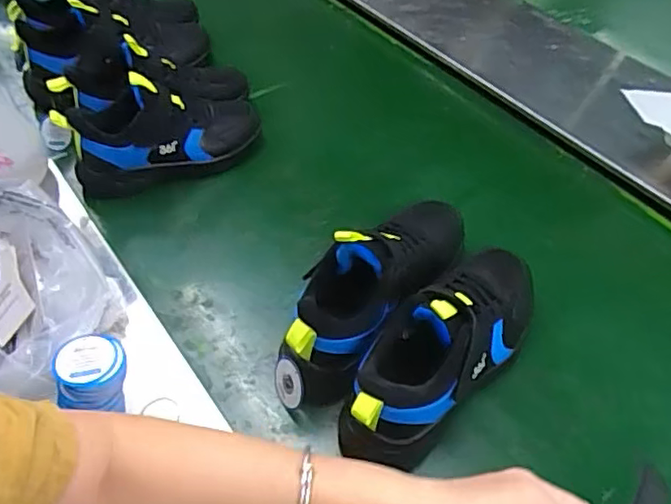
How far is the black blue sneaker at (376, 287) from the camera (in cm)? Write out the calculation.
Opposite edges: (449, 204), (284, 407)
Physical size across the line of sight ≈ 26.4 cm
Size in the image = √((449 − 284)² + (407 − 204)²) = 262 px
Focal length ≈ 600 px
Depth = focal length × physical size / size in the image = 600 × 26.4 / 262 = 60.5 cm
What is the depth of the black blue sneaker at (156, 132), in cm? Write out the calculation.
Opposite edges: (75, 164), (260, 119)
Physical size across the line of sight ≈ 23.8 cm
Size in the image = √((260 − 75)² + (164 − 119)²) = 190 px
Depth = focal length × physical size / size in the image = 600 × 23.8 / 190 = 75.2 cm
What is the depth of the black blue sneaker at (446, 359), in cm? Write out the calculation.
Opposite edges: (521, 259), (345, 456)
Physical size across the line of sight ≈ 24.7 cm
Size in the image = √((521 − 345)² + (456 − 259)²) = 264 px
Depth = focal length × physical size / size in the image = 600 × 24.7 / 264 = 56.1 cm
